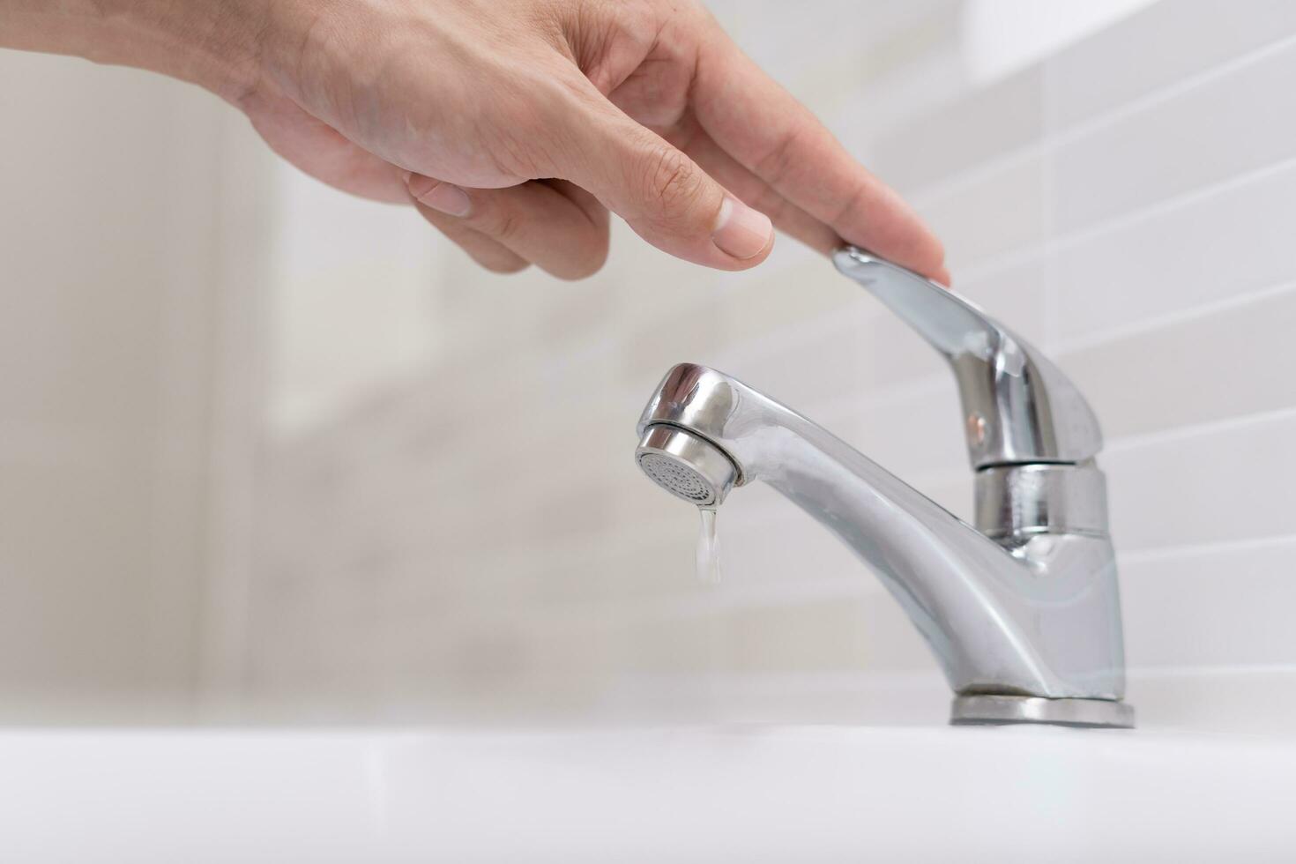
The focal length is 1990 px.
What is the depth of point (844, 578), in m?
0.725
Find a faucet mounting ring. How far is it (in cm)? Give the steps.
Position in the image: (1039, 711)
Opposite edges: (950, 709), (1133, 714)
Apparent size = sqrt((1133 - 950)**2 + (714 - 709)**2) = 183 px
Real size ~ 4.9 cm
Distance = focal length * real size / apparent size = 1990 * 4.9 / 183 = 53.3 cm
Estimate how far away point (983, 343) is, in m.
0.548
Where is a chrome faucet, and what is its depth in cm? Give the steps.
Position in the image: (923, 554)
Opposite edges: (678, 367), (1133, 712)
Apparent size = sqrt((1133 - 678)**2 + (712 - 367)**2) = 571 px
Real size ~ 15.3 cm
Distance = focal length * real size / apparent size = 1990 * 15.3 / 571 = 53.3 cm
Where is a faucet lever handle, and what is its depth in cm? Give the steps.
Position in the image: (987, 370)
Opposite edges: (843, 246), (1081, 461)
Apparent size = sqrt((1081 - 843)**2 + (461 - 246)**2) = 321 px
Real size ~ 8.8 cm
Distance = focal length * real size / apparent size = 1990 * 8.8 / 321 = 54.6 cm
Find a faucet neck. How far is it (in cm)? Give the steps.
Position in the image: (1041, 500)
Opposite edges: (976, 502), (1106, 499)
Apparent size = sqrt((1106 - 976)**2 + (502 - 499)**2) = 130 px
Real size ~ 3.5 cm
Distance = focal length * real size / apparent size = 1990 * 3.5 / 130 = 53.6 cm
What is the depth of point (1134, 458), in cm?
60.1
